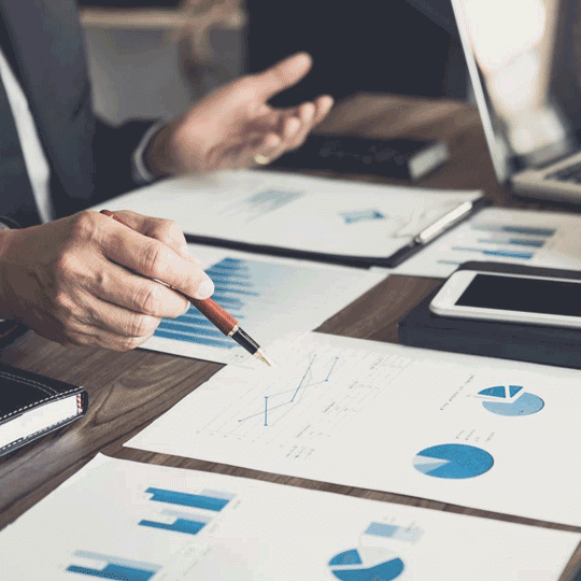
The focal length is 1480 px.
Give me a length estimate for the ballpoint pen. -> approx. 12.7 centimeters
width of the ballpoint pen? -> approx. 0.9 centimeters
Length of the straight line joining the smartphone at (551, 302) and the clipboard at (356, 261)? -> approx. 17.8 centimeters
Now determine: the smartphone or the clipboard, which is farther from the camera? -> the clipboard
